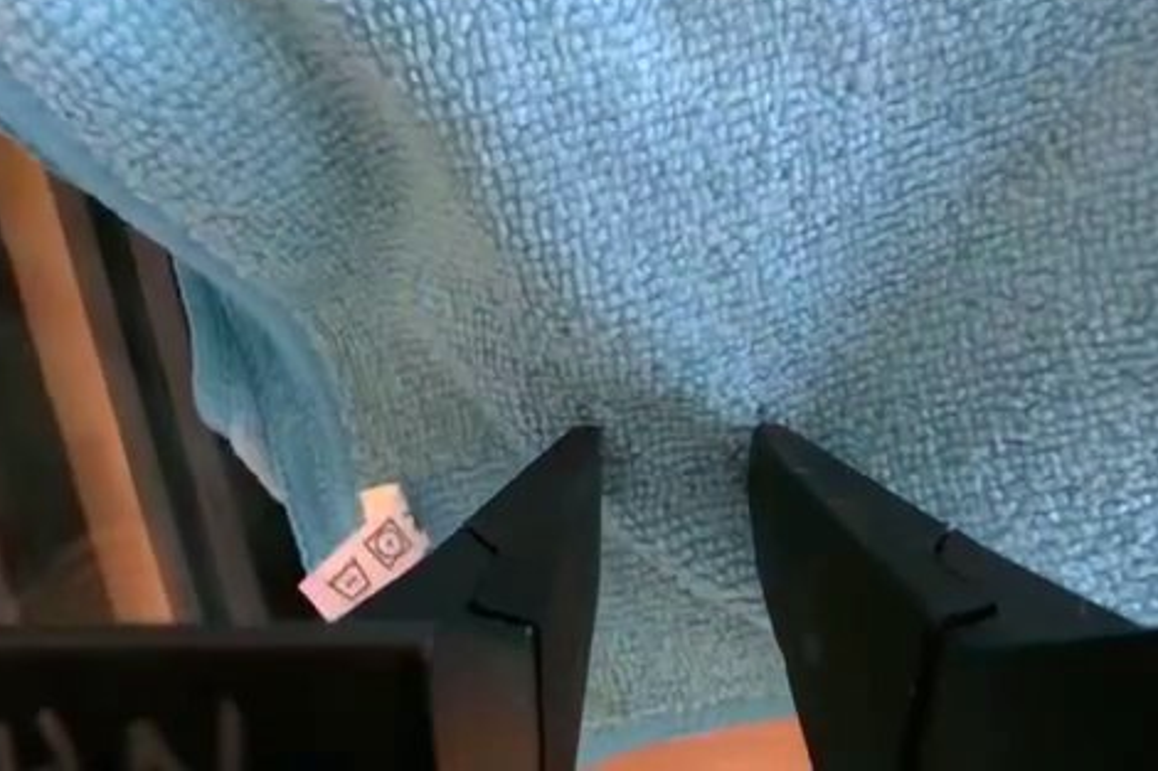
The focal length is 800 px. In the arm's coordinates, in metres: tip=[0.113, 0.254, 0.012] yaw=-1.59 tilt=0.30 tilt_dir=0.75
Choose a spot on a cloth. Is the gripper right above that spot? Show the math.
Cloth: pixel (664, 449)
Spot straight below the gripper: (674, 470)
Gap right in the image ~ -0.001 m
Gap up in the image ~ 0.003 m
Image right, in the arm's axes = (cos(yaw), sin(yaw)) = (cos(-1.59), sin(-1.59)) = (-0.019, -1.000)
Image up, in the arm's axes = (-sin(yaw), cos(yaw)) = (1.000, -0.019)
Move = gap right * image right + gap up * image up = -0.001 * (-0.019, -1.000) + 0.003 * (1.000, -0.019) = (0.003, 0.001) m
Target = tip + move = (0.113, 0.254) + (0.003, 0.001) = (0.116, 0.255) m
Distance to move = sqrt(0.003**2 + 0.001**2) = 0.003 m
Lined up (within 0.02 m)? 0.003 < 0.02, so yes
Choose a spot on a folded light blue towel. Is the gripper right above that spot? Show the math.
Folded light blue towel: pixel (651, 378)
Spot straight below the gripper: (674, 470)
Gap right in the image ~ -0.002 m
Gap up in the image ~ 0.014 m
Image right, in the arm's axes = (cos(yaw), sin(yaw)) = (cos(-1.59), sin(-1.59)) = (-0.019, -1.000)
Image up, in the arm's axes = (-sin(yaw), cos(yaw)) = (1.000, -0.019)
Move = gap right * image right + gap up * image up = -0.002 * (-0.019, -1.000) + 0.014 * (1.000, -0.019) = (0.014, 0.002) m
Target = tip + move = (0.113, 0.254) + (0.014, 0.002) = (0.127, 0.256) m
Distance to move = sqrt(0.014**2 + 0.002**2) = 0.014 m
Lined up (within 0.02 m)? 0.014 < 0.02, so yes
